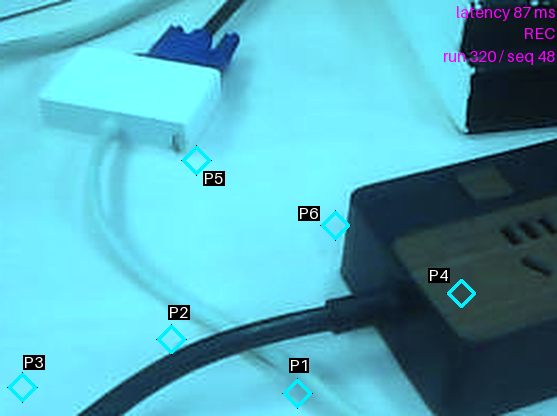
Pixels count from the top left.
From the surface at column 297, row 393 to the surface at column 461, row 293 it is 5.3 centimeters.
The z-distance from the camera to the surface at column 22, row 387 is 26.5 centimeters.
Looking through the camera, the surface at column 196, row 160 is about 34.7 centimeters away.
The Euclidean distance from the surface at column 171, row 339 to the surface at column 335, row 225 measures 7.3 centimeters.
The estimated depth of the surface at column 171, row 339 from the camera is 27.8 centimeters.
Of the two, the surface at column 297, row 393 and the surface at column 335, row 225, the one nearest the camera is the surface at column 297, row 393.
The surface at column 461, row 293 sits 25.0 centimeters from the camera.
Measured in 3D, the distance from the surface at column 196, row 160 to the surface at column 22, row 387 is 11.4 centimeters.
